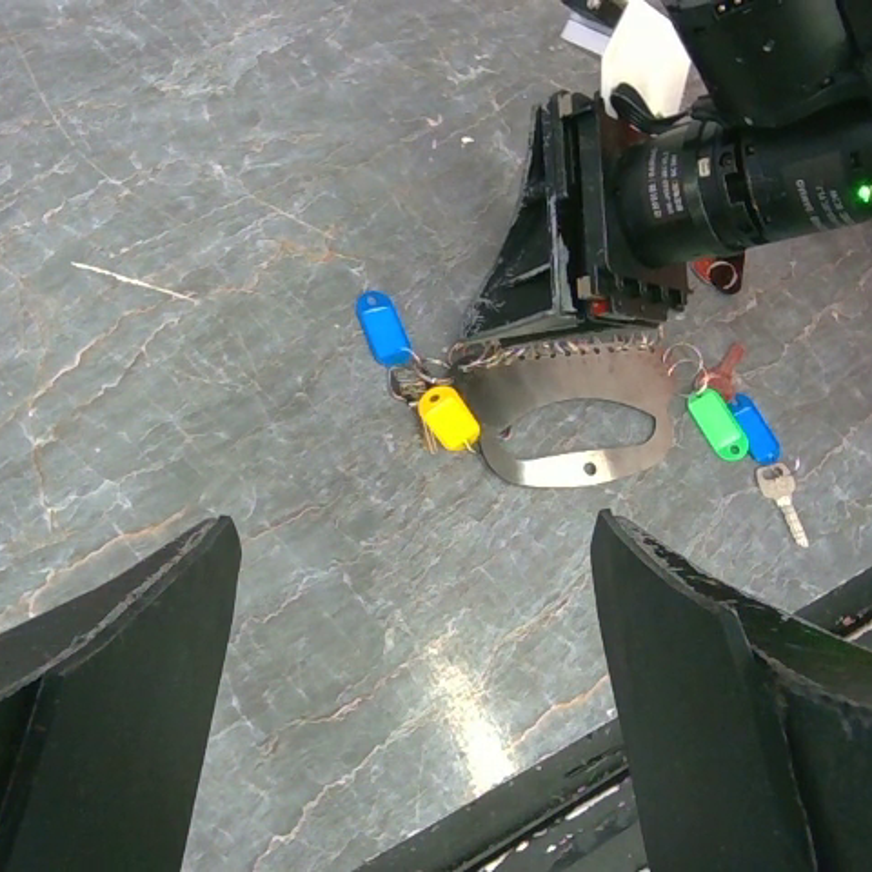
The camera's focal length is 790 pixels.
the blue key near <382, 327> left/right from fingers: Left: 21 mm
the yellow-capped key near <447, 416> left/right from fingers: Right: 15 mm
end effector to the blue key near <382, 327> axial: 249 mm
